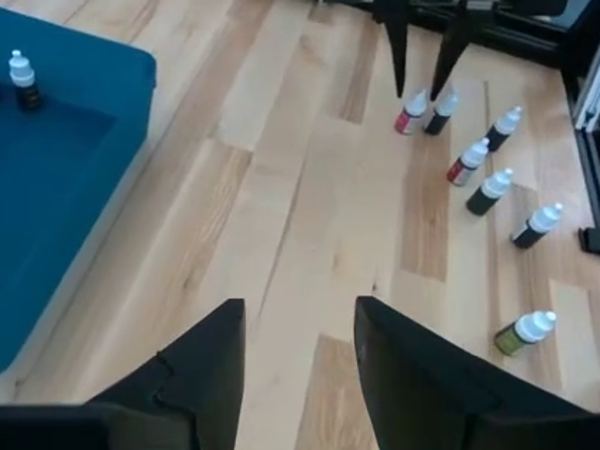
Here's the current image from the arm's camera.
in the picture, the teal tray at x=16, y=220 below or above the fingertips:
above
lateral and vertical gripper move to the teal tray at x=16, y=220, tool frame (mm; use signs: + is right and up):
-186, -44
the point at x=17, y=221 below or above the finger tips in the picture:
above
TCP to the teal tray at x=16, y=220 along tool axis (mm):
216
